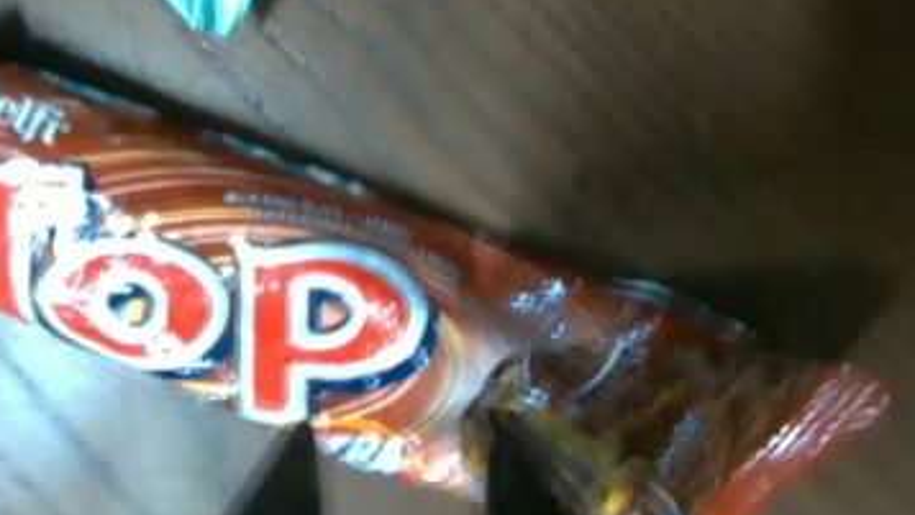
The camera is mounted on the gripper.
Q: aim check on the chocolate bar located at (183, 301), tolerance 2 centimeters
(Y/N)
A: N
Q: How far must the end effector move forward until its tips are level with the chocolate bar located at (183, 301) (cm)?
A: 5 centimeters in the pointing direction.
